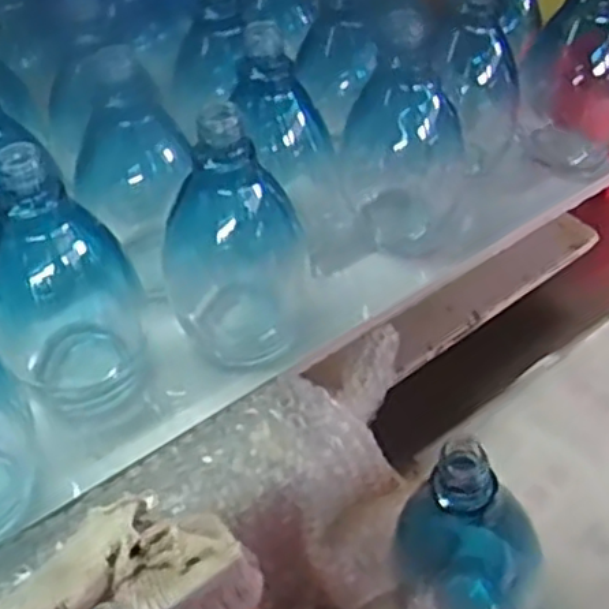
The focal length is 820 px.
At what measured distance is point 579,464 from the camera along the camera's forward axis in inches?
20.55

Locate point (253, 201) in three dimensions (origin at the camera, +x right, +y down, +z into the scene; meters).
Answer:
(-0.024, -0.050, 0.389)

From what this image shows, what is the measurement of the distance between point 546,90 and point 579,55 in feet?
0.215

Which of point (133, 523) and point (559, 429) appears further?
point (559, 429)

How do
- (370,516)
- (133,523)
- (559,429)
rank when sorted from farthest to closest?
1. (559,429)
2. (370,516)
3. (133,523)

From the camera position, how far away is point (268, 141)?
1.465 ft

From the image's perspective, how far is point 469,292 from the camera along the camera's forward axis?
555 millimetres

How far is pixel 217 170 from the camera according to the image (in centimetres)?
37.1

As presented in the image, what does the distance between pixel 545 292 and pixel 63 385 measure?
1.358 feet

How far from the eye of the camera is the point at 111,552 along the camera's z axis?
34.3 cm

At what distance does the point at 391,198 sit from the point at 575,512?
0.214 meters

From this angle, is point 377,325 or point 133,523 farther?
point 377,325

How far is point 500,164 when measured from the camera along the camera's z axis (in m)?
0.550

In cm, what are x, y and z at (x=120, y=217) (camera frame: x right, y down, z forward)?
(-10.7, -5.2, 47.8)

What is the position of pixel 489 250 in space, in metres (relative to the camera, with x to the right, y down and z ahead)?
(0.116, -0.035, 0.515)

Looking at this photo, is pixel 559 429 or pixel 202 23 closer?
pixel 202 23

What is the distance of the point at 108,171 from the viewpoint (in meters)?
0.466

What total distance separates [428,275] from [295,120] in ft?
0.441

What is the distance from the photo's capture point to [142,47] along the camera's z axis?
0.538 m

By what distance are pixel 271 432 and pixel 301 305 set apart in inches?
3.05

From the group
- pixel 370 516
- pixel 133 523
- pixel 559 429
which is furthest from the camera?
pixel 559 429

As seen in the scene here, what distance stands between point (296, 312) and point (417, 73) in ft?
0.480

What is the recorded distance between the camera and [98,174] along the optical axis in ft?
1.534
